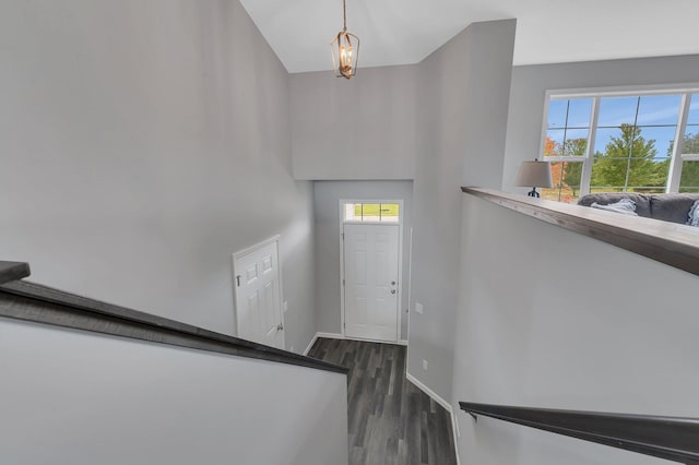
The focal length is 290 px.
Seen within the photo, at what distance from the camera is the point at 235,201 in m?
2.78

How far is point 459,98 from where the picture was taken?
3023 mm

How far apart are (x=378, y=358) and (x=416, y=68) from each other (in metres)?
4.25

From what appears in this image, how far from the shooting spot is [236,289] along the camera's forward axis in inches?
110

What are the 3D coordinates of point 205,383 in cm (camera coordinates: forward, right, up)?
(92, -46, -48)

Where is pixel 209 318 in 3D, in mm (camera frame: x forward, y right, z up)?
(2422, -1178, -720)

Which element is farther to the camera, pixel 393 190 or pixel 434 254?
pixel 393 190

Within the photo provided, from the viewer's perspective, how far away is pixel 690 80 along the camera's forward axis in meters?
3.69

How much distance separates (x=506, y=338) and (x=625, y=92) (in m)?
4.40

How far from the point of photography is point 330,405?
204 cm

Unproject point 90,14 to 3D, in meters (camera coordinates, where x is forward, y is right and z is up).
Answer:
(1.47, -1.32, 1.11)

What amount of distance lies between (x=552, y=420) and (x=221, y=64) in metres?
3.13

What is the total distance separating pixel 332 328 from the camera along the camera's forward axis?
5234 mm

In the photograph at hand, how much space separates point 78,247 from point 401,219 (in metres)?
3.89

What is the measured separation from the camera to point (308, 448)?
5.31ft

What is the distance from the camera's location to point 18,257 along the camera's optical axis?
120 centimetres

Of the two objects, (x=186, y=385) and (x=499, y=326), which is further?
(x=499, y=326)

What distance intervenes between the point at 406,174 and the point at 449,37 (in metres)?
1.55

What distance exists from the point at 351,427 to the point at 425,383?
3.85 ft

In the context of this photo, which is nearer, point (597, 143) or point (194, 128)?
point (194, 128)

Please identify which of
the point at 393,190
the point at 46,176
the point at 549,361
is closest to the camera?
the point at 549,361

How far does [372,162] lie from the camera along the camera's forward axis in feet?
12.9

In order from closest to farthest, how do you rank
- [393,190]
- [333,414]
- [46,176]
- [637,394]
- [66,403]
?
[66,403] → [637,394] → [46,176] → [333,414] → [393,190]
